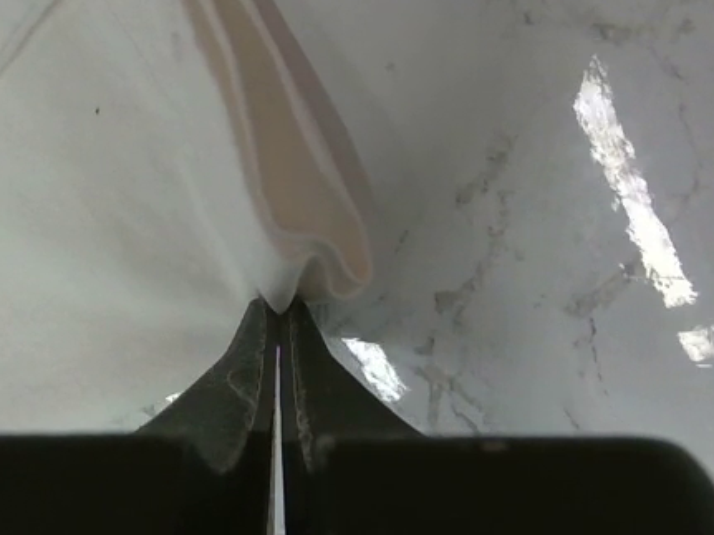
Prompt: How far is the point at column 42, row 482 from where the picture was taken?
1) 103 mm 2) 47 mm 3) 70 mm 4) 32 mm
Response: 4)

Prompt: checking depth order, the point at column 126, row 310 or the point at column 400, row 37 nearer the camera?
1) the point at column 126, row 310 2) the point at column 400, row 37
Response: 2)

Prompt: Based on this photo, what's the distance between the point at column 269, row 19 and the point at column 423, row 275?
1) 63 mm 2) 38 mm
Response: 1)

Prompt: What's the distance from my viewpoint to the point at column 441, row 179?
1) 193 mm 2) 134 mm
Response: 2)

